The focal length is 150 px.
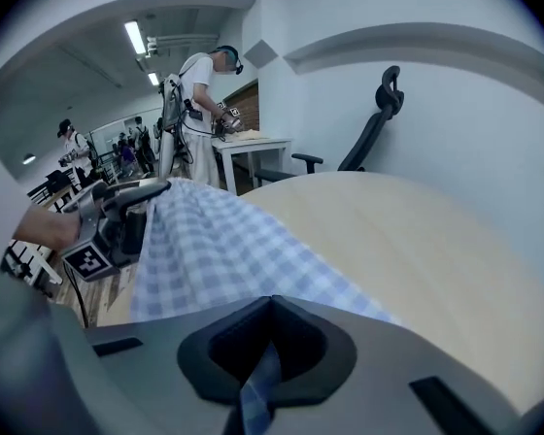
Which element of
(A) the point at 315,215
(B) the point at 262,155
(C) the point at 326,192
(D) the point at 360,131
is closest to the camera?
(A) the point at 315,215

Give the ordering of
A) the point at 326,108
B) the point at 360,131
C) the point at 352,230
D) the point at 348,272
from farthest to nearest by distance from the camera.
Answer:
the point at 326,108, the point at 360,131, the point at 352,230, the point at 348,272

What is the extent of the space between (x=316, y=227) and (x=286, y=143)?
1.066 meters

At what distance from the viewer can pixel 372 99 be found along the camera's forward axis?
64.2 cm

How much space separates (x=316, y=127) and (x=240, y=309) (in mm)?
1310

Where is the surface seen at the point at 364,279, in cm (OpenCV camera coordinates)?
(9.0, 5.9, 12.2)

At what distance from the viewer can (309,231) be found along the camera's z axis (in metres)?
0.184

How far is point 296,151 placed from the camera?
1341 mm

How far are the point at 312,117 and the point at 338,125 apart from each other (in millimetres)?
270

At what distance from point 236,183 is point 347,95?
1.939 m

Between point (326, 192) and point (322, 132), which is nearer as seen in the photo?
point (326, 192)

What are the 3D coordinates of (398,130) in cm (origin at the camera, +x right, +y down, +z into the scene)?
(69.2, -48.4, 59.5)

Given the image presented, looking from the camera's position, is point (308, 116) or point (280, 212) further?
point (308, 116)

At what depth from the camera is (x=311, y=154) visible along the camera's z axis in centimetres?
120.4

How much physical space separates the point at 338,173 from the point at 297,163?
3.300ft

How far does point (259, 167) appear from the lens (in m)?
1.798

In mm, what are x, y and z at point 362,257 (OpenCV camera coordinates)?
(100, 44, 144)

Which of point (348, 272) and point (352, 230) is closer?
point (348, 272)

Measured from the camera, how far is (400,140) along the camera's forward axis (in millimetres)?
607

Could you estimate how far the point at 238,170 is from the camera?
2.921 m

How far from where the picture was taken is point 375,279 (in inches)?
4.75

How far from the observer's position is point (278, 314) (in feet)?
0.289

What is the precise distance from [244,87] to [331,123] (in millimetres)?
1608
